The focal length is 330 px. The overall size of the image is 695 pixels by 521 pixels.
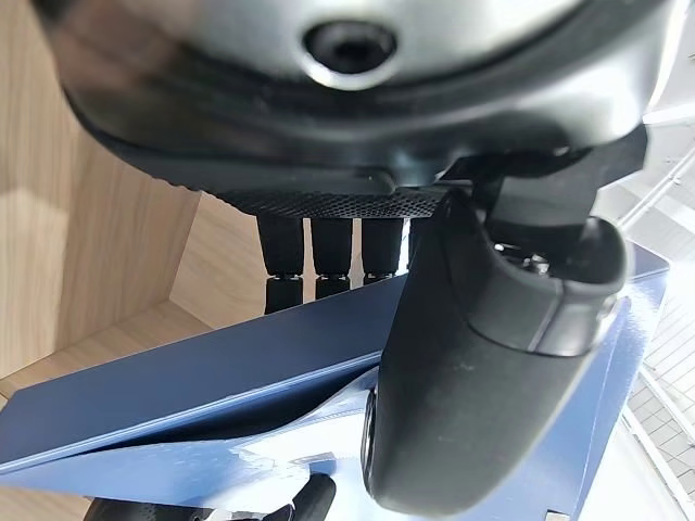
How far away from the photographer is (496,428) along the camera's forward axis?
66mm

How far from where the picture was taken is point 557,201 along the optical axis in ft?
0.178

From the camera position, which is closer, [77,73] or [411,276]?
[77,73]

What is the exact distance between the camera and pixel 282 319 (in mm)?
111

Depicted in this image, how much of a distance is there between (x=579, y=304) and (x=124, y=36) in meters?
0.073

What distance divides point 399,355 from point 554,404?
30mm

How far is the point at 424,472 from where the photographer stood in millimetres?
79

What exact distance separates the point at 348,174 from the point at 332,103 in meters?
0.013

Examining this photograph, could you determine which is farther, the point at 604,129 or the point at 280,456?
the point at 280,456

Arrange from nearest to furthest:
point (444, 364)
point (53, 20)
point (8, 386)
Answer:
1. point (53, 20)
2. point (444, 364)
3. point (8, 386)

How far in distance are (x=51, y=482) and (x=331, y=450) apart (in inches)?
4.38

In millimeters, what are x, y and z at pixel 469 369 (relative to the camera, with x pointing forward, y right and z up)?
(59, 19, -17)

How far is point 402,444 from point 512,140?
6.8 cm

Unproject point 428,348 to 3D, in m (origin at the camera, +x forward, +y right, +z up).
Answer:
(0.064, 0.013, -0.015)

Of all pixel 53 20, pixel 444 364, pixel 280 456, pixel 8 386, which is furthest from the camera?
pixel 8 386

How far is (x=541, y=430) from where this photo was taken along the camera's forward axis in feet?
0.214

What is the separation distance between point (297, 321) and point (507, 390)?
0.224 ft

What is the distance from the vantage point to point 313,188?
0.203 ft

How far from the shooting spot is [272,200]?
0.084 metres

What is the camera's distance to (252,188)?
6.4cm

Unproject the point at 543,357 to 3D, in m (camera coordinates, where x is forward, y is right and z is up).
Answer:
(0.056, 0.030, -0.014)

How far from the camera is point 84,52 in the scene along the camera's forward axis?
0.043 m

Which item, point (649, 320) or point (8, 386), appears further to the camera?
point (8, 386)
